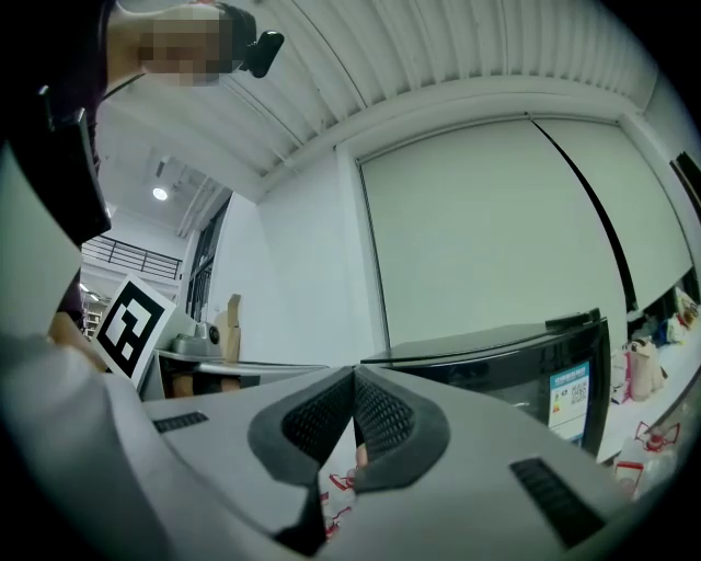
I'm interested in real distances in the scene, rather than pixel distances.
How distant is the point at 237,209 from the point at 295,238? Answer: 1.628 m
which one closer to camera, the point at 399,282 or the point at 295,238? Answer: the point at 399,282
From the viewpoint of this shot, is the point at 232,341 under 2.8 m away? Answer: yes
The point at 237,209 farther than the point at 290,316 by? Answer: 0.923 m
